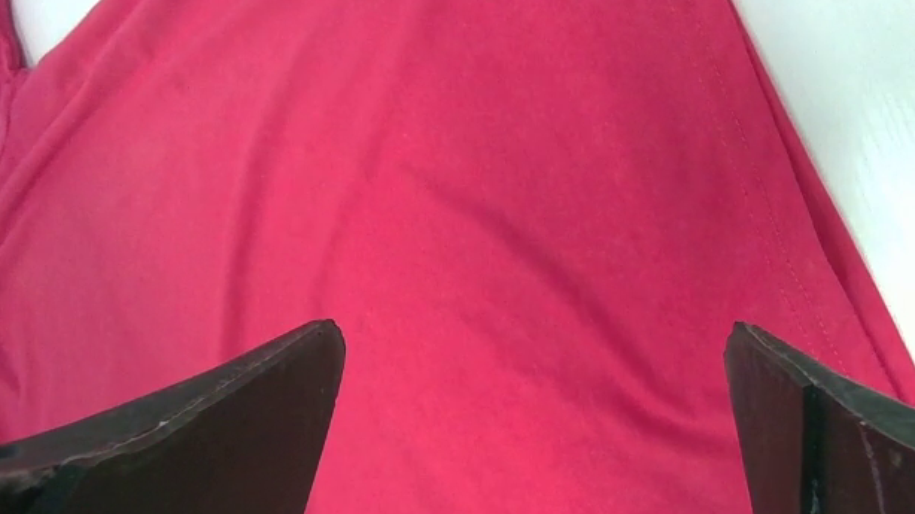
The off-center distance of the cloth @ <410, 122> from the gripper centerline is 0.06 m to the left.
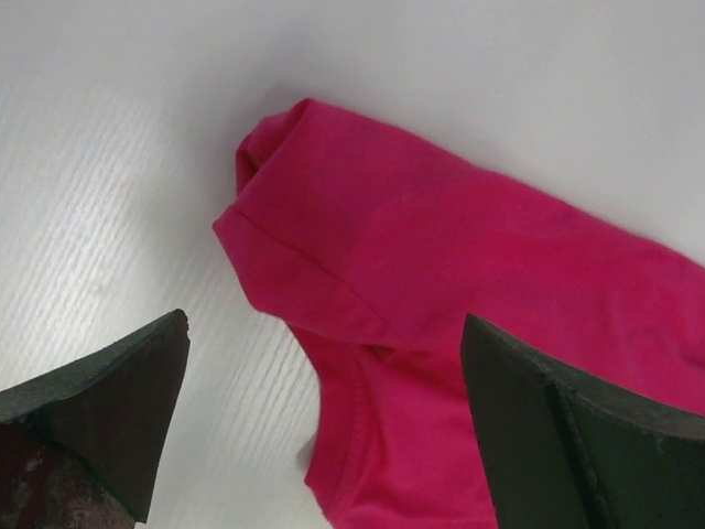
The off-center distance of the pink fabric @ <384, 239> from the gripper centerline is 0.03 m to the right.
